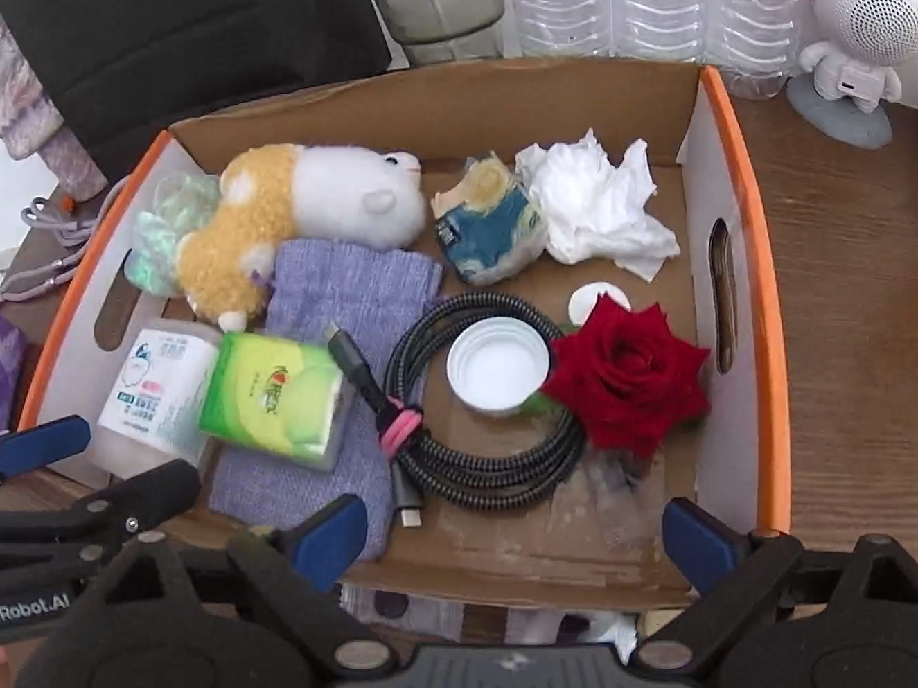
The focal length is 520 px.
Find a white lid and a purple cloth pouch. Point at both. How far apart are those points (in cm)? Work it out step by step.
White lid: at (498, 368), depth ≈ 20.7 cm
Purple cloth pouch: at (349, 285), depth ≈ 22.9 cm
Offset in the image plane ≈ 8.1 cm
Depth offset = 22.9 − 20.7 = 2.2 cm
Straight-line distance = √(offset in the image plane² + depth offset²) = √(8.1² + 2.2²) = 8.4 cm
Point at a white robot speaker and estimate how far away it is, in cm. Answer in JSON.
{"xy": [862, 21], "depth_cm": 19.0}
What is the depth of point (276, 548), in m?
0.087
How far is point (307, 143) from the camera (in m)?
0.261
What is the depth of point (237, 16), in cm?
20.3
